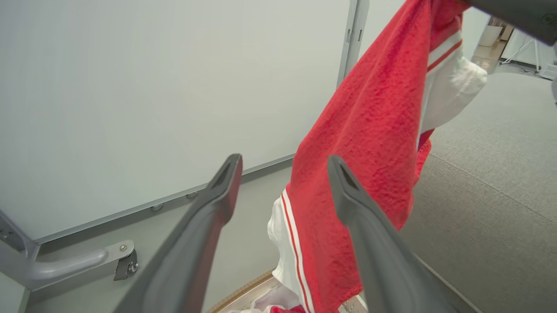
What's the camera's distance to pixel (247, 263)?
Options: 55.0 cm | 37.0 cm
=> 55.0 cm
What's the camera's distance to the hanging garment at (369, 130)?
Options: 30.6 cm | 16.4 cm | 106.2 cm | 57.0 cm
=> 16.4 cm
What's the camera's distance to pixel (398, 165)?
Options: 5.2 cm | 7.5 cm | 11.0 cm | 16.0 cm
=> 16.0 cm
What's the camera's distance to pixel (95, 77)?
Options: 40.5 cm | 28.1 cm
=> 40.5 cm
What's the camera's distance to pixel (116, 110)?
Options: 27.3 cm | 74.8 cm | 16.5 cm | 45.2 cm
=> 45.2 cm
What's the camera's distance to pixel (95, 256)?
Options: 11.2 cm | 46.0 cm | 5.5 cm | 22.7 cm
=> 46.0 cm
